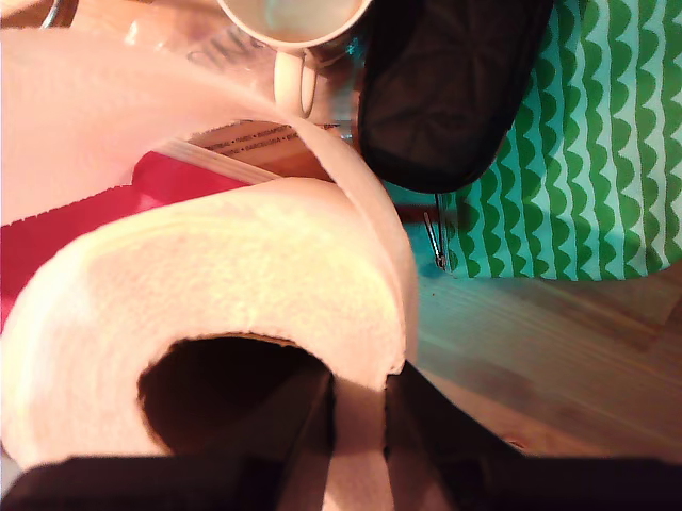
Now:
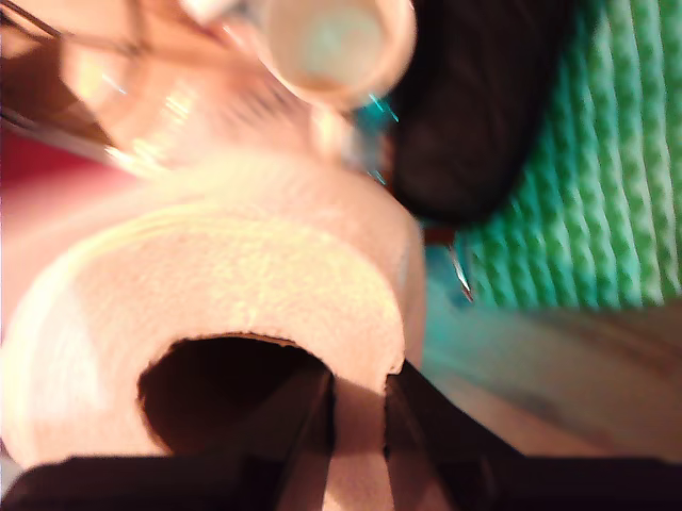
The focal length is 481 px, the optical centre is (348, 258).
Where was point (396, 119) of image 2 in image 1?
[363, 64]
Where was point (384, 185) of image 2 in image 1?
[350, 143]
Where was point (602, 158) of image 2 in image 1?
[592, 119]
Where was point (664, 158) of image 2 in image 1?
[658, 119]
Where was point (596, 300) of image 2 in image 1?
[575, 272]
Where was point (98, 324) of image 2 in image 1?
moved
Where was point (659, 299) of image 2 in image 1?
[643, 271]
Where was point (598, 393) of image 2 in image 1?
[572, 368]
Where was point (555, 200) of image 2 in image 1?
[538, 164]
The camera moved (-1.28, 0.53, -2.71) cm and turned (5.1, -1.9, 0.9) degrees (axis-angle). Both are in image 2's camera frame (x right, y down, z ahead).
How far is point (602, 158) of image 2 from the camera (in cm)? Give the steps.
Same point in image 1: (592, 119)
Lens distortion: small
Corrected for the turn = (592, 119) rotated by (-5.1, 1.9, -0.9) degrees = (605, 158)
Shift in x = 605 − 602 = 3 px, too small to triangulate
Estimated depth ≈ 31.1 cm
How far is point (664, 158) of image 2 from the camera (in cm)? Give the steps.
Same point in image 1: (658, 119)
Lens distortion: small
Corrected for the turn = (658, 119) rotated by (-5.1, 1.9, -0.9) degrees = (672, 157)
Shift in x = 672 − 664 = 8 px, too small to triangulate
Estimated depth ≈ 29.1 cm
